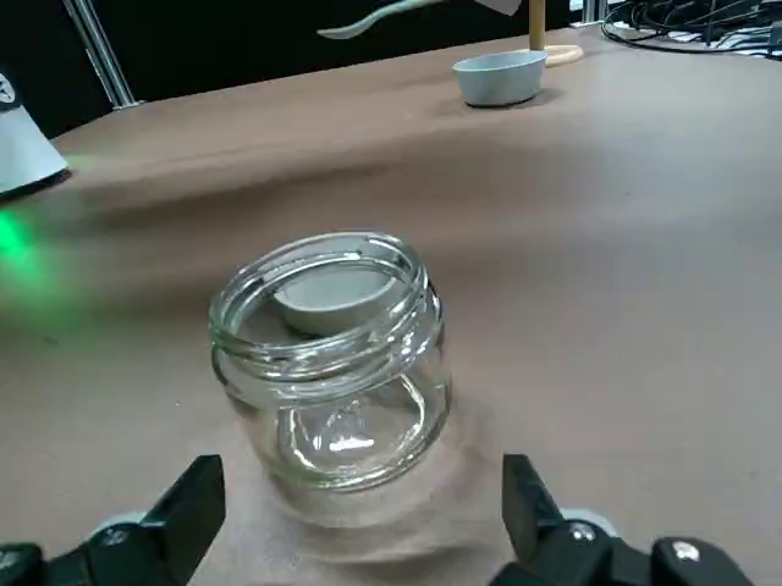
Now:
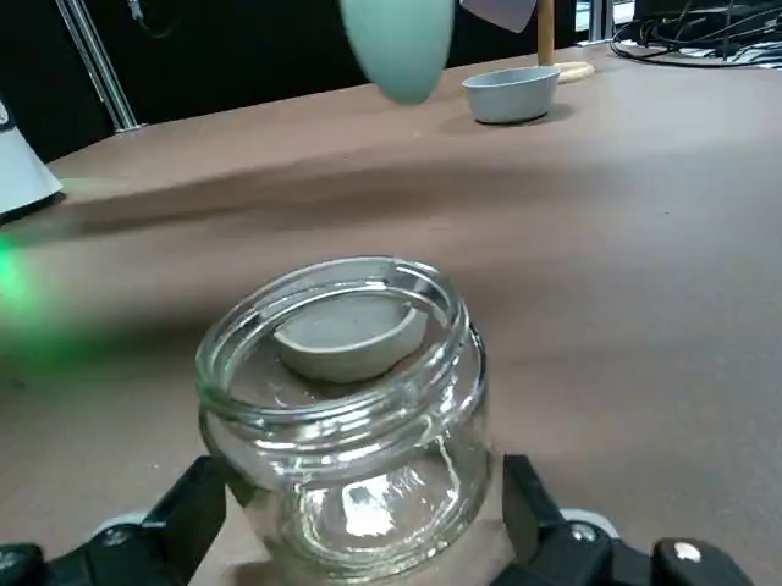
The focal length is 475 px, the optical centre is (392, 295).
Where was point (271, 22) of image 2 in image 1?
[268, 0]
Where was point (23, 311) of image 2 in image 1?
[41, 279]
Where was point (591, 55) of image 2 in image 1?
[582, 37]
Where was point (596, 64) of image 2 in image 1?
[586, 47]
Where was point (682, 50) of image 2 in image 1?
[670, 34]
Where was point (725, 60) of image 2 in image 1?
[708, 46]
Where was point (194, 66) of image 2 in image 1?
[191, 44]
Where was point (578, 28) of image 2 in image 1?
[572, 7]
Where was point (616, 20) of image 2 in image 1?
[609, 2]
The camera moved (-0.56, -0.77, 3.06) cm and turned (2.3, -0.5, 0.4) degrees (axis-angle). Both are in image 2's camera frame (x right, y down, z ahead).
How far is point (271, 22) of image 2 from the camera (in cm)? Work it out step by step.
In image 1: (268, 0)
Lens distortion: small
With the camera's turn undone = (268, 0) rotated by (-2.3, 0.5, -0.4) degrees = (273, 27)
Parallax in y = 27 - 22 = 5 px, too small to triangulate
Depth by eye ≈ 102.1 cm
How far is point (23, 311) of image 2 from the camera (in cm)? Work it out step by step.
In image 1: (41, 279)
Lens distortion: small
With the camera's turn undone = (41, 279) rotated by (-2.3, 0.5, -0.4) degrees = (47, 301)
Parallax in x = 47 - 23 = 24 px
Pixels from centre = 47 - 392 = -345 px
Depth = (focal length × move right - pixels from centre × move ahead) / parallax = (475 × (-0.56) - (-345) × 3.06) / 24 = (-266 - (-1055.7)) / 24 = 789.7 / 24 = 32.9 cm
